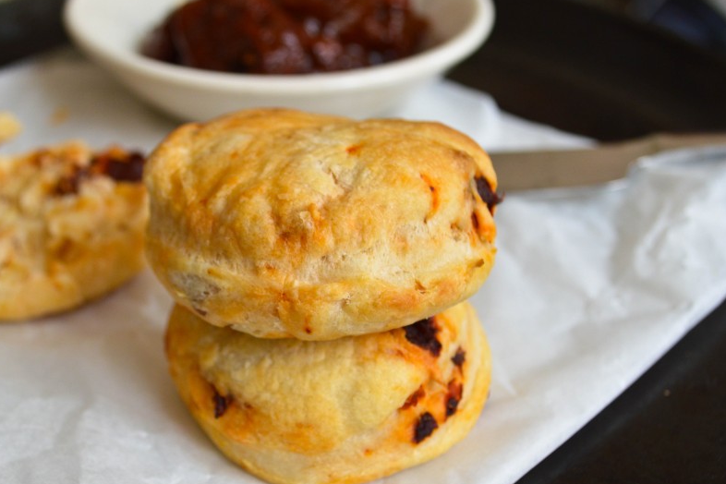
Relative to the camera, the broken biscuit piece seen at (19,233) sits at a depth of 28.1 cm.
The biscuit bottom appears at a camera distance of 22.5 cm.
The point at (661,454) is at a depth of 23.8 cm.
